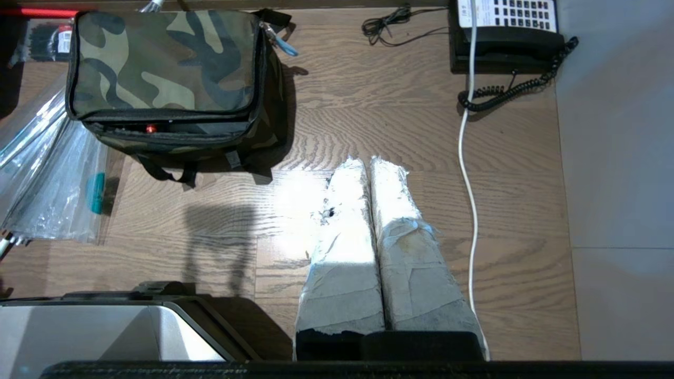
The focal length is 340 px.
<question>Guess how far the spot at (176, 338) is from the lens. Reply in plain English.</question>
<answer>From where the picture was taken, the spot at (176, 338) is about 403mm away.</answer>
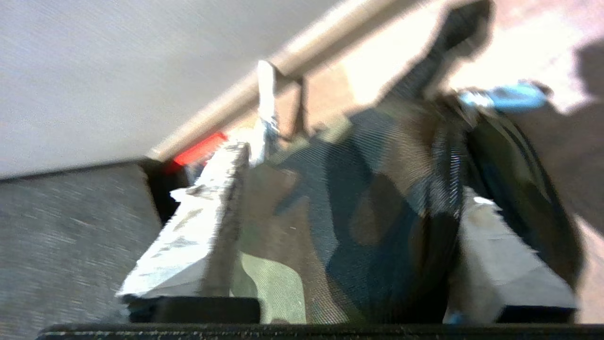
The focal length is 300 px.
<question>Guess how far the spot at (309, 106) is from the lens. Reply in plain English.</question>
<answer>From where the picture was taken, the spot at (309, 106) is about 472mm away.</answer>
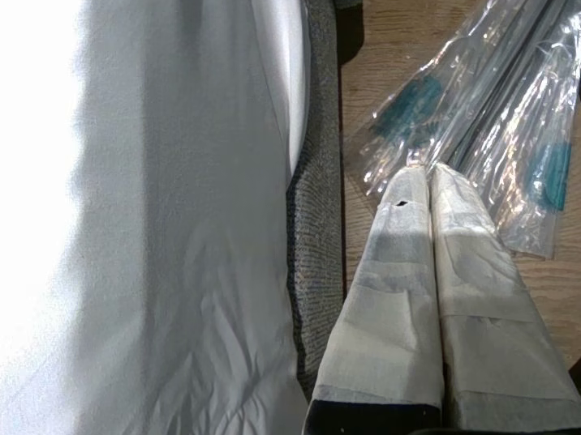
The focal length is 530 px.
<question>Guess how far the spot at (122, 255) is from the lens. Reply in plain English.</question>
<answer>From where the picture was taken, the spot at (122, 255) is about 166mm away.</answer>
